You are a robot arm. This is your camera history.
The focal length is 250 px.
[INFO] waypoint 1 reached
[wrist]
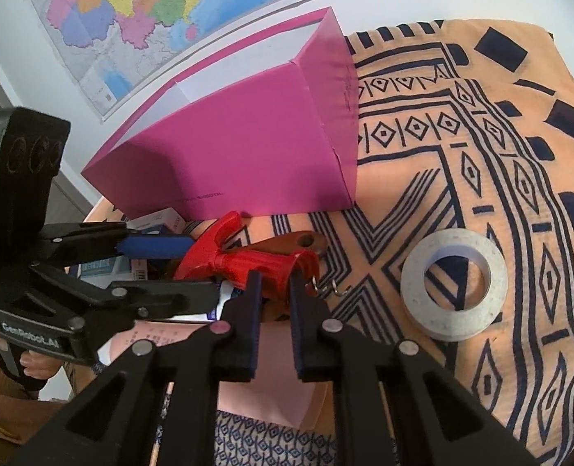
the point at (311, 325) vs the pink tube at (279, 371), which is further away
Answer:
pink tube at (279, 371)
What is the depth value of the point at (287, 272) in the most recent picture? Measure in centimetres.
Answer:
11.8
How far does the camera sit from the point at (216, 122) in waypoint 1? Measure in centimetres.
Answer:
13.1
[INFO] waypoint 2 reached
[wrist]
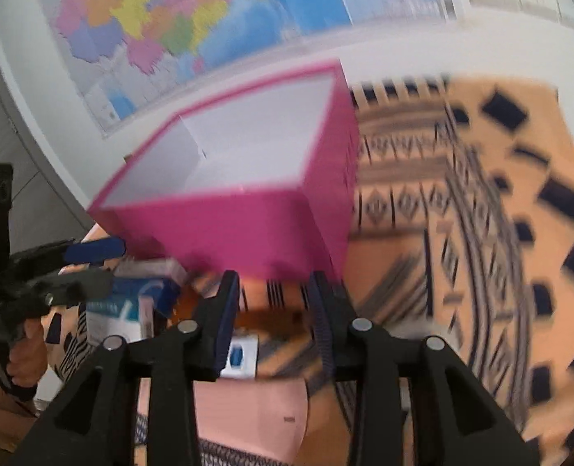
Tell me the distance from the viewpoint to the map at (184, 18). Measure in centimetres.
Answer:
28.2
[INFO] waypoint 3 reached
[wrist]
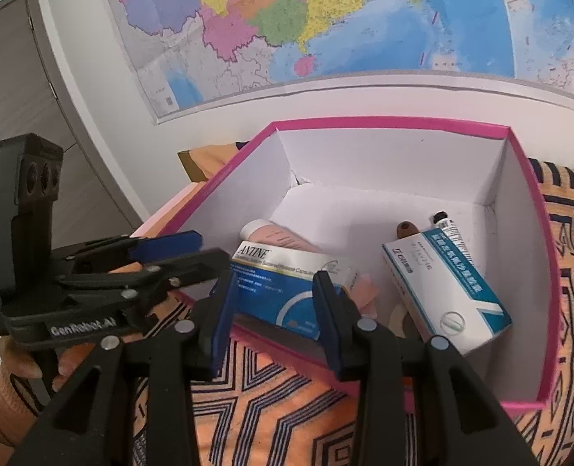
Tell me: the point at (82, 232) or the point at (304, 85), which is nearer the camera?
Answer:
point at (304, 85)
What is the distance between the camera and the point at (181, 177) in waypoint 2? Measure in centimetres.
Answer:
39.6
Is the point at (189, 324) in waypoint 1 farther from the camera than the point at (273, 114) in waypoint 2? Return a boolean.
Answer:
false
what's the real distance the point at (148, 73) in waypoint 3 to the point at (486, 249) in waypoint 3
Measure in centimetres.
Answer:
72.7
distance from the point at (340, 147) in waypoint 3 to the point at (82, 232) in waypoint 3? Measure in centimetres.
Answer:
135.5
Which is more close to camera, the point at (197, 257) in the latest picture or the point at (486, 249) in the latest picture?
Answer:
point at (197, 257) in the latest picture
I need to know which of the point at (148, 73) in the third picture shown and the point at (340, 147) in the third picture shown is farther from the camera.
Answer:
point at (148, 73) in the third picture shown
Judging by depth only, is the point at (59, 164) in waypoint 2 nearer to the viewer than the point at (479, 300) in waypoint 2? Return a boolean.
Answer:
false
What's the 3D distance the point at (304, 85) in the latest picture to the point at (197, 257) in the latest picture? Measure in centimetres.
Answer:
29.1
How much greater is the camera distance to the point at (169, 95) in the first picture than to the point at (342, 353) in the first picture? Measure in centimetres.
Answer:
27.2
